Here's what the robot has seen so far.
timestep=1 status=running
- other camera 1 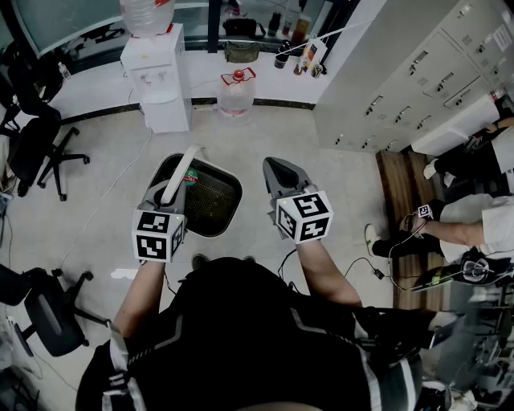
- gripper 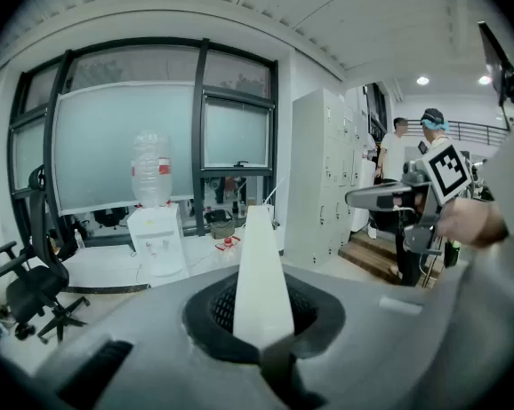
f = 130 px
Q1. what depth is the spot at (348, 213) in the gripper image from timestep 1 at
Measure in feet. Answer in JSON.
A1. {"estimate_ft": 5.0}

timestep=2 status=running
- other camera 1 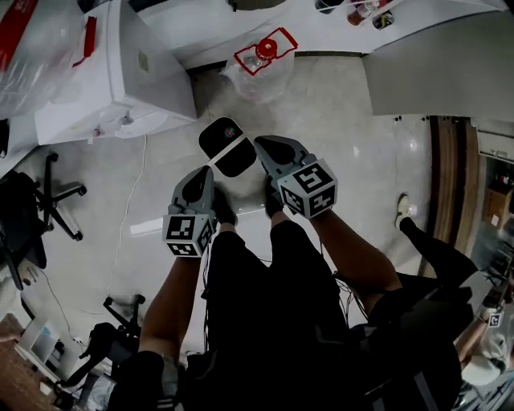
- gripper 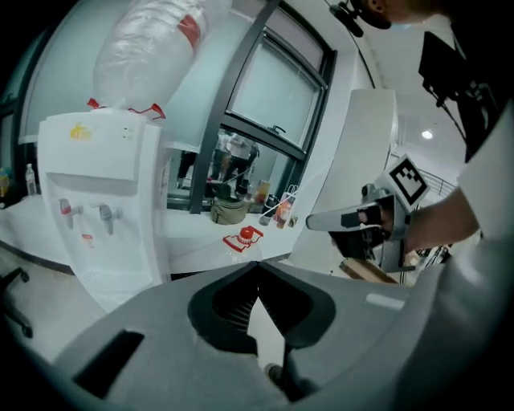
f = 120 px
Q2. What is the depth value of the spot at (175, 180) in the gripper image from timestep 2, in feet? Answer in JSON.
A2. {"estimate_ft": 2.6}

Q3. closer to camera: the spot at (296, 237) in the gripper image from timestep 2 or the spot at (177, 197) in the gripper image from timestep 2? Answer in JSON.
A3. {"estimate": "spot at (177, 197) in the gripper image from timestep 2"}

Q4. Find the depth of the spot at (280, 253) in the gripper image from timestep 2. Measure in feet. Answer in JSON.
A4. {"estimate_ft": 3.8}

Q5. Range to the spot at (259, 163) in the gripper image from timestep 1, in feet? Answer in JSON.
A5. {"estimate_ft": 5.3}

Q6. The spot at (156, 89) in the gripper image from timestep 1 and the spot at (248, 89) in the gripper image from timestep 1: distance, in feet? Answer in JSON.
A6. {"estimate_ft": 3.3}

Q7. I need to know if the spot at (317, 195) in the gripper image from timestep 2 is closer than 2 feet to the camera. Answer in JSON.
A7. {"estimate": false}

